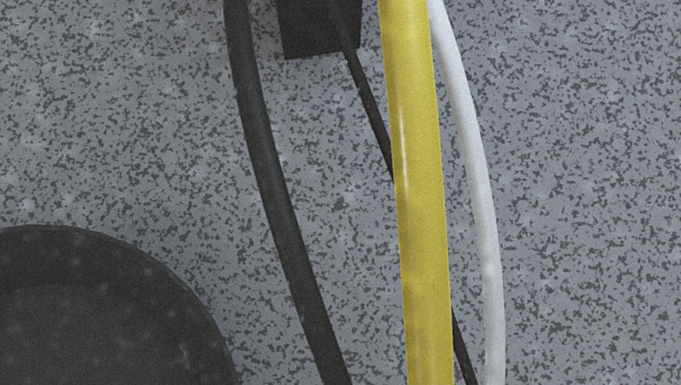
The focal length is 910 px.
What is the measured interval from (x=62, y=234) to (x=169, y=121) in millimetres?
107

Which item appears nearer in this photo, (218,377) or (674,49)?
(218,377)

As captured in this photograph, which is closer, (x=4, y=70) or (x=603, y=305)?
(x=603, y=305)

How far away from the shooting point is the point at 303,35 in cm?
56.8

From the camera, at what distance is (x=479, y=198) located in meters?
0.34

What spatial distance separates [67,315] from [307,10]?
9.14 inches

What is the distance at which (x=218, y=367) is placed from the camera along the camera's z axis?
1.673 ft

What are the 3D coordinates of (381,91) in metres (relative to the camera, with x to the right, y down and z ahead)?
(0.026, -0.065, 0.594)

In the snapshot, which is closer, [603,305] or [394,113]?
[394,113]

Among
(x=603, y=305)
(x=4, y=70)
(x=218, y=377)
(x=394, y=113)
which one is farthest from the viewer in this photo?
(x=4, y=70)

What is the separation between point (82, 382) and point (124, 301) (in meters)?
0.05

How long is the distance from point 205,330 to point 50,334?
4.06 inches

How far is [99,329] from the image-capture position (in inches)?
21.48

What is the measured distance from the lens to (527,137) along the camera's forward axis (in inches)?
23.03

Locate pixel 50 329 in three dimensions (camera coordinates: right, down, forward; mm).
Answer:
(-173, 82, 546)

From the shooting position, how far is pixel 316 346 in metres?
0.29

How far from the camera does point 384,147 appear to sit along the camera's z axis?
312 millimetres

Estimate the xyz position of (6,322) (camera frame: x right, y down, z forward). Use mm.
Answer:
(-200, 78, 547)

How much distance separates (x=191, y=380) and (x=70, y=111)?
7.55 inches

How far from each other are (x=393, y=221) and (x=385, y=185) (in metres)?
0.02

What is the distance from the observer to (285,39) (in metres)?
0.57

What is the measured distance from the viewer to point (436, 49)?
324 millimetres

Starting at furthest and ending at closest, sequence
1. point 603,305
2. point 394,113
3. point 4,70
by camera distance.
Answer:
point 4,70 > point 603,305 > point 394,113
